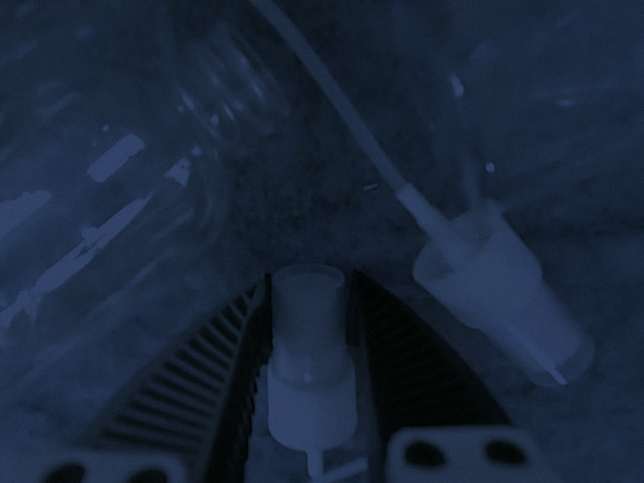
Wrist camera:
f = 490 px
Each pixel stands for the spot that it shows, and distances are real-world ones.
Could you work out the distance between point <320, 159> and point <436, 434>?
roughly 5.8 centimeters
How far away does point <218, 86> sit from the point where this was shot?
roughly 9.9 centimeters
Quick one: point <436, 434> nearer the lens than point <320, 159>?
yes
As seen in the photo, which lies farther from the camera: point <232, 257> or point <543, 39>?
point <232, 257>
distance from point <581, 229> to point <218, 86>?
roughly 8.6 centimeters
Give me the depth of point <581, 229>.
roughly 11.2 centimeters
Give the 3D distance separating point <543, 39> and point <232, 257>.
roughly 8.0 centimeters
